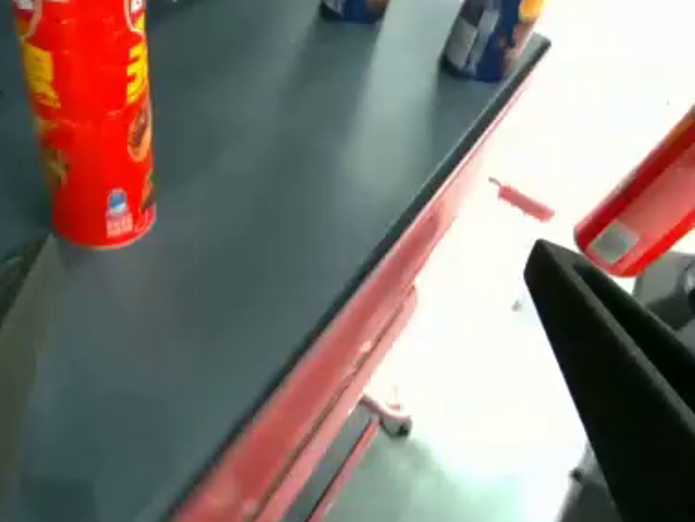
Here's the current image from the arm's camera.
What's the camera depth reading for the spot at pixel (39, 467), in centimetres?
26.3 cm
dist the spot at pixel (435, 419) to the spot at pixel (476, 355), in centimetres?
22.4 cm
Depth reading at the spot at pixel (435, 419), in centimetres?
144.6 cm
Estimate the real-world distance between the spot at pixel (100, 495) and the spot at pixel (39, 467). (in centimetres)
3.3 cm
Which lies at a shorter distance from the camera: the spot at pixel (24, 190) or the spot at pixel (229, 34)?
the spot at pixel (24, 190)
